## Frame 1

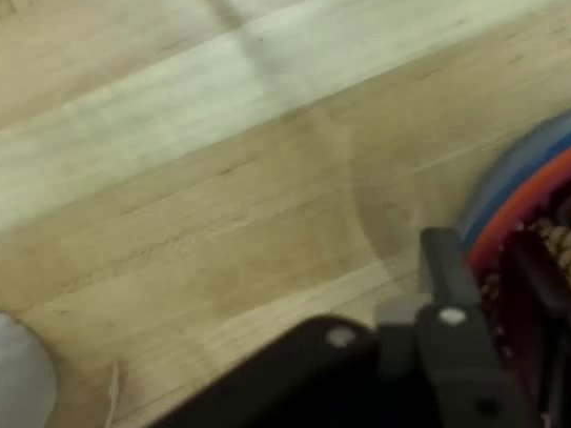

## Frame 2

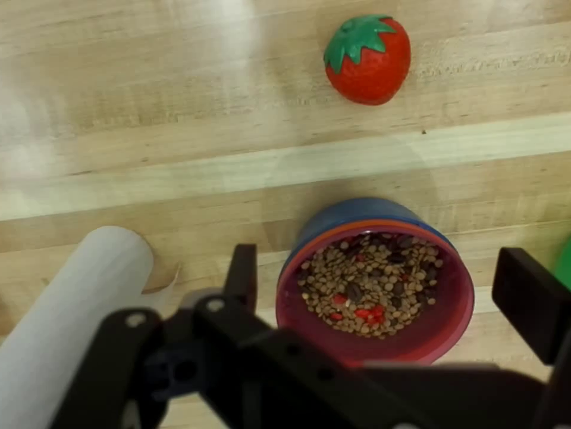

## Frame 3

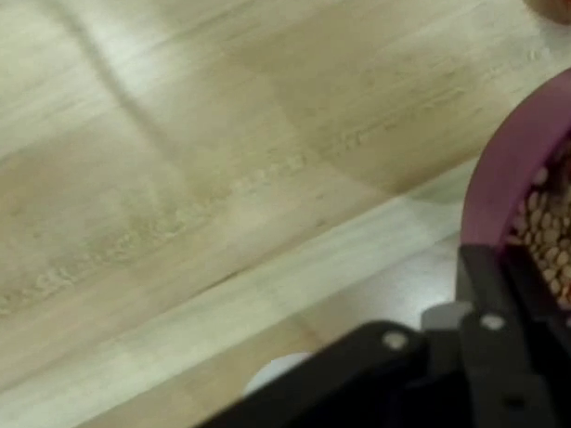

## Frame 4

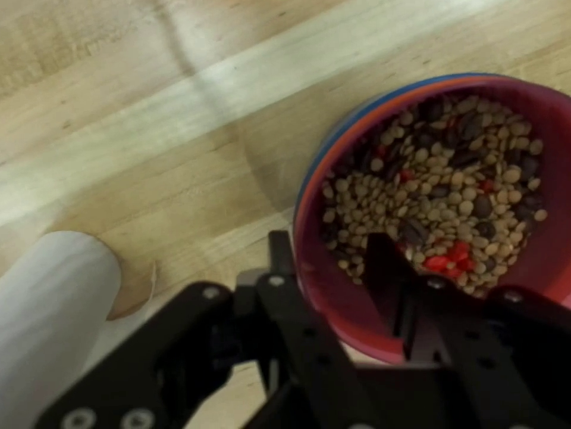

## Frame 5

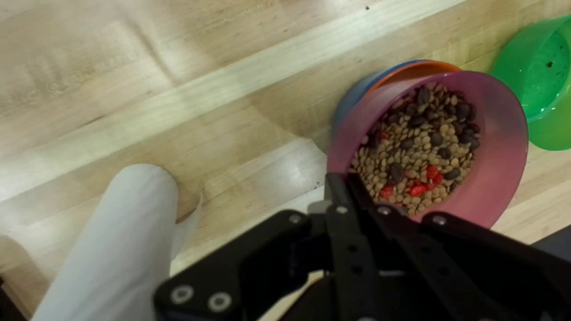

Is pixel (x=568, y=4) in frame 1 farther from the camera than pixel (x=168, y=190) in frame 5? Nope.
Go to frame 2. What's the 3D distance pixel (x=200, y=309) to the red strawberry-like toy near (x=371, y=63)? 6 inches.
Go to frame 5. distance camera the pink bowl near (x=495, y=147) 8 inches.
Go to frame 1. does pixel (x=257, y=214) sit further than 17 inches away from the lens Nope.
